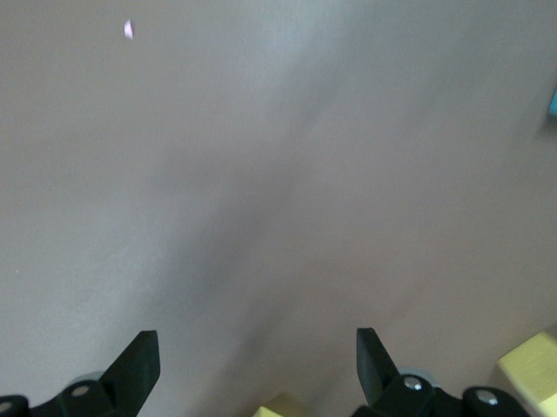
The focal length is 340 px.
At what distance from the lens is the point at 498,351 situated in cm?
39.3

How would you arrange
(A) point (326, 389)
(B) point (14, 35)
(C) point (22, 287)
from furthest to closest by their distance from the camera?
(A) point (326, 389), (C) point (22, 287), (B) point (14, 35)

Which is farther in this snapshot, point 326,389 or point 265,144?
point 326,389

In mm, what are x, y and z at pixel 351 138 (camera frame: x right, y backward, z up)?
(66, -313, 67)

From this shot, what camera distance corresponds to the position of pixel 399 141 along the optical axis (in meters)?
0.316

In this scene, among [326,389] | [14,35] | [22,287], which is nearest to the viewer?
[14,35]

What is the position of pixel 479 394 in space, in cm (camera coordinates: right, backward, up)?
(5.7, -9.6, -5.3)

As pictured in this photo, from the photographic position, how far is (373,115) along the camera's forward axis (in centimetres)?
30.9

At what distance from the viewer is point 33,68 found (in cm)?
28.1

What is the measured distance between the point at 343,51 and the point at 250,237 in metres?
0.191

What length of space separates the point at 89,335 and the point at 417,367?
1.209ft

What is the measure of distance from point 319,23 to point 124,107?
18.3 cm

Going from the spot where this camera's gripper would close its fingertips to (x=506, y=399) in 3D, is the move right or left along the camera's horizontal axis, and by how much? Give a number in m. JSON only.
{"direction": "right", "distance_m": 0.075}

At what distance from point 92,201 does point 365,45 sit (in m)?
0.285

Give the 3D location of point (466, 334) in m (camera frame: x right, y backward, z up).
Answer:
(0.213, -0.384, -0.144)

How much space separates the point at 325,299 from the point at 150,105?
25.5cm

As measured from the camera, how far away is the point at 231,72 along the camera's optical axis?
0.291 metres

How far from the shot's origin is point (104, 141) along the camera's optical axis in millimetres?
300

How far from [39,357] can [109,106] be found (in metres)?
0.279

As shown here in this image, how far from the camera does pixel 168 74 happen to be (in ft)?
0.946

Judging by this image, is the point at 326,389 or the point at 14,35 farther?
the point at 326,389

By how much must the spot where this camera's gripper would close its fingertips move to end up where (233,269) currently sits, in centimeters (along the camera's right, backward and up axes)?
(-3.7, -17.9, -0.1)

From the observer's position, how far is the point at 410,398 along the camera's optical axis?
0.097 m

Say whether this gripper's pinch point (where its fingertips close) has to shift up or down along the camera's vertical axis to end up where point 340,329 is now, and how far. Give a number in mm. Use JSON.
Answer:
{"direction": "down", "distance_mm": 73}

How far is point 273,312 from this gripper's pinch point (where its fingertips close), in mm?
202

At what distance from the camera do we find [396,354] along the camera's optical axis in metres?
0.384

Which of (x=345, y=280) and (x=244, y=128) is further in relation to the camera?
(x=345, y=280)
